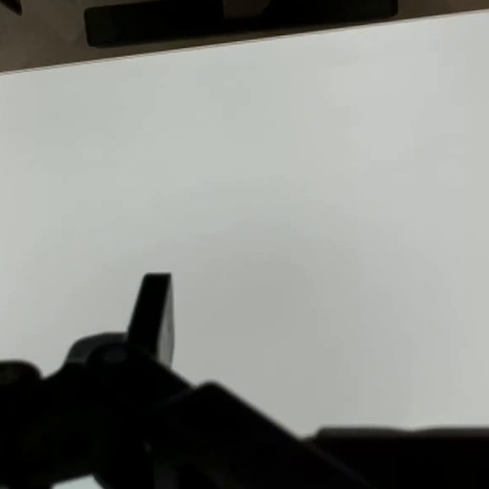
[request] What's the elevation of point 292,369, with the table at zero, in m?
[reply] 0.000 metres.
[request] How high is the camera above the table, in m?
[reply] 0.529 metres.
